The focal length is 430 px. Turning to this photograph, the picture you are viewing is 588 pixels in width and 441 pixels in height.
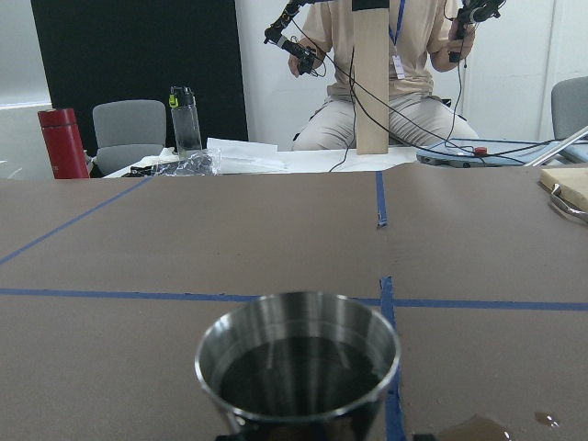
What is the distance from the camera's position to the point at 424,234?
443mm

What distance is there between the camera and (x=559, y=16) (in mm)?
2225

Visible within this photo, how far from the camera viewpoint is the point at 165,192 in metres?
0.67

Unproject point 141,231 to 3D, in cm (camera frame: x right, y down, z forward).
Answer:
(-18.3, 1.1, 51.3)

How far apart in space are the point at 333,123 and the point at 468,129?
17.71 inches

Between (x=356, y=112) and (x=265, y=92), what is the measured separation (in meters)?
1.42

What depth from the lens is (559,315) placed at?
0.30 meters

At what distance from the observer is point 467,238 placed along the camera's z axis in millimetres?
429

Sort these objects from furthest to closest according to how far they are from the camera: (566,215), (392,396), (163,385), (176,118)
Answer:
1. (176,118)
2. (566,215)
3. (163,385)
4. (392,396)

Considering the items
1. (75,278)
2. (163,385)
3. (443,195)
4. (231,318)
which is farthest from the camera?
(443,195)

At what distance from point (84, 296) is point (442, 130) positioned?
1.31m

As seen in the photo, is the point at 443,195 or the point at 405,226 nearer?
the point at 405,226

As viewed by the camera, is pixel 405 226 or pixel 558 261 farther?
pixel 405 226

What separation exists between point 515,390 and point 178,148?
3.667ft

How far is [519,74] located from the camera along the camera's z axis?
7.719 feet

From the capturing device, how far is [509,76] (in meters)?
2.36

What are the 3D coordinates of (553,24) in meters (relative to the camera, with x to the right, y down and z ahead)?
(1.367, -1.049, 2.240)

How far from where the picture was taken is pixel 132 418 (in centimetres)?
23.8

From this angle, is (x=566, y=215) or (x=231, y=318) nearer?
(x=231, y=318)

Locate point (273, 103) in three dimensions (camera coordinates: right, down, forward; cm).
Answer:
(-12.7, -71.7, 256.1)

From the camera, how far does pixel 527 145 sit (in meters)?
1.11

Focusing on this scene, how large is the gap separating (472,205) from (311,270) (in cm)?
24.4

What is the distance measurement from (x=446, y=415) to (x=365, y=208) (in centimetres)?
33.4
